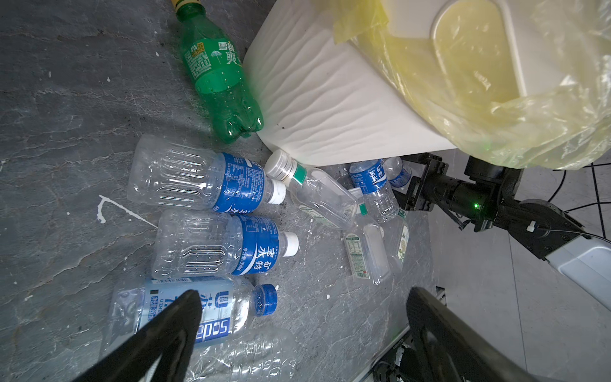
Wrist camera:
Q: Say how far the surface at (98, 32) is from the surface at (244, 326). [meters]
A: About 0.321 m.
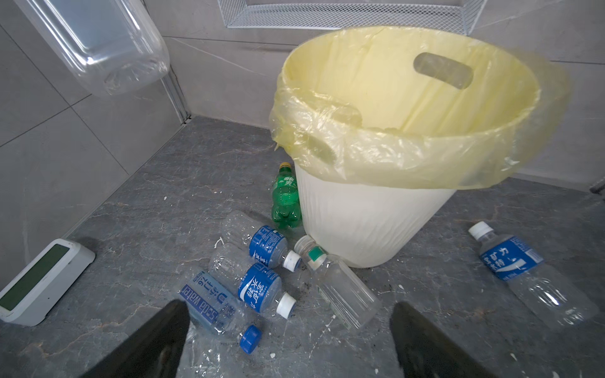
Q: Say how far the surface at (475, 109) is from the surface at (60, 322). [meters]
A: About 0.742 m.
